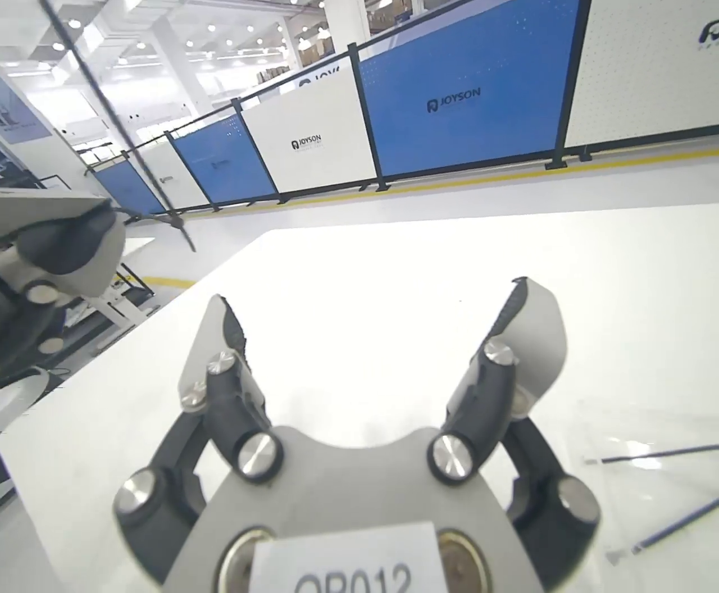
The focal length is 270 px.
> Can you tell how far pixel x=398, y=69 is from the camera? No need to be exact.
About 1.9 m
> depth of pixel x=166, y=146
No need to be exact.
About 3.1 m
> Say whether pixel x=278, y=148 is located less than 2 m from the camera that shot this. Return a boolean.
False
> Find the depth of pixel x=126, y=162. No need to be exact.
About 3.6 m
> Estimate, in the real 3D scene, the distance from pixel x=119, y=90 to pixel x=346, y=406. No need to be exact.
About 6.5 m
> Find the depth of pixel x=119, y=90. No need to be exact.
About 4.1 m
> the depth at pixel x=279, y=147? No need to be exact.
About 2.7 m
> I need the actual distance from pixel x=278, y=148 to pixel x=126, y=162, not the on-screen one. No need to be exact.
About 2.7 m
